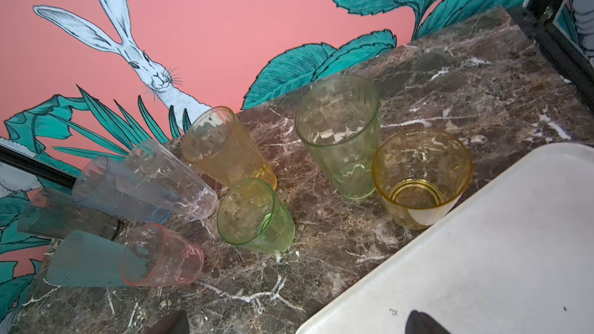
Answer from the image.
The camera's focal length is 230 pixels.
Which way should I push the tall amber tumbler near (x=226, y=151) to get it closer to the short yellow tumbler near (x=418, y=180): right or left, from the camera's view?
=> Right.
If a pointer landed on the teal tumbler near (x=87, y=259) when it was meant for the tall amber tumbler near (x=226, y=151), which direction would correct it, right or left?
=> Right.
To carry the short yellow tumbler near (x=418, y=180) over to the teal tumbler near (x=87, y=259), should the arm head toward the left side of the frame?
=> Yes.
